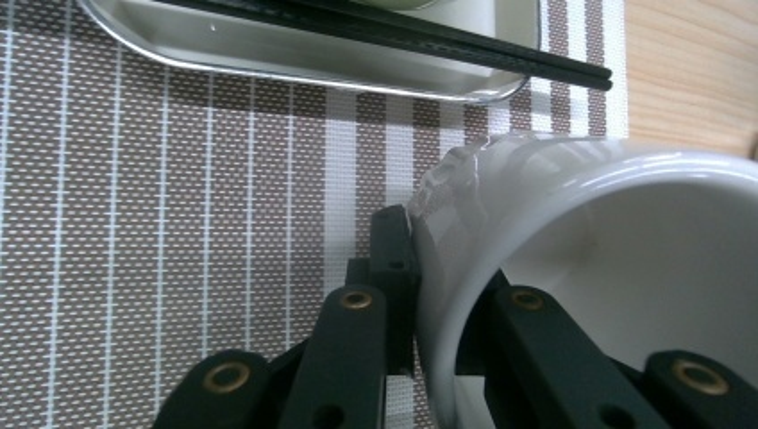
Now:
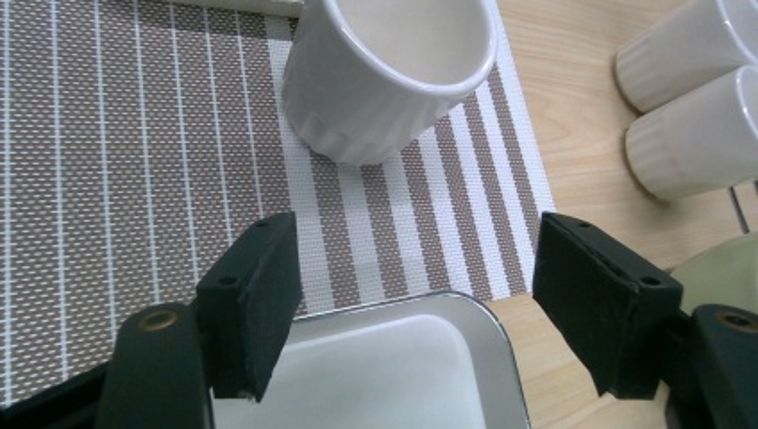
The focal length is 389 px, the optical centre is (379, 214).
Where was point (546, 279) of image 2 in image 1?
on the gripper
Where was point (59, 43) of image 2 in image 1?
[70, 129]
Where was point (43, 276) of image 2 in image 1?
[29, 428]
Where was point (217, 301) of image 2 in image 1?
on the gripper
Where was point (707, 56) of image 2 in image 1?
out of view
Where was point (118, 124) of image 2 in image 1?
[131, 237]
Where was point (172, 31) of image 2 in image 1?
[209, 108]
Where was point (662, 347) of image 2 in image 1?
on the gripper
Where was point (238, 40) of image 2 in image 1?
[290, 119]
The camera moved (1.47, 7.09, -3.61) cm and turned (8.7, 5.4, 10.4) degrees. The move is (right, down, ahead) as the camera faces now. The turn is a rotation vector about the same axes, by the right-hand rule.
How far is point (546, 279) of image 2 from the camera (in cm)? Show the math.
Match in image 1: it moves with the camera, so can't triangulate
Depth by eye ≈ 9.8 cm
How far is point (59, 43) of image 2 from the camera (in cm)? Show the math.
Match in image 1: (70, 129)
Lens distortion: small
Without the rotation = (70, 129) rotated by (-8.7, -5.4, -10.4) degrees = (3, 249)
Parallax in y = 249 − 43 = 206 px
Pixels from centre = 249 − 214 = 35 px
Depth = (focal length × move down − pixels from centre × move ahead) / parallax = (389 × 7.09 − 35 × (-3.61)) / 206 = (2758.01 − (-126.35)) / 206 = 2884.36 / 206 = 14.0 cm
